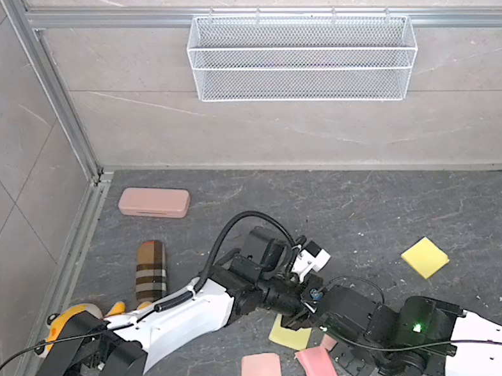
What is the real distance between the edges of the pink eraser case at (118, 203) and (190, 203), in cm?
17.8
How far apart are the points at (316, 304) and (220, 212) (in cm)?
47.4
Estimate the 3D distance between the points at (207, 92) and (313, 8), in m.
0.273
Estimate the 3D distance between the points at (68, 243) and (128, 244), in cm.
17.8
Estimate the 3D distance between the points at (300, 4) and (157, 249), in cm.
60.0
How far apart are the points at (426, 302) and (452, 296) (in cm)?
51.8
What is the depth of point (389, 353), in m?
0.527
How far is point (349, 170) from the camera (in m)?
1.236
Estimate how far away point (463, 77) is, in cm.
106.8
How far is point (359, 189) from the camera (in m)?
1.191
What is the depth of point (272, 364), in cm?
90.0
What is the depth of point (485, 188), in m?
1.203
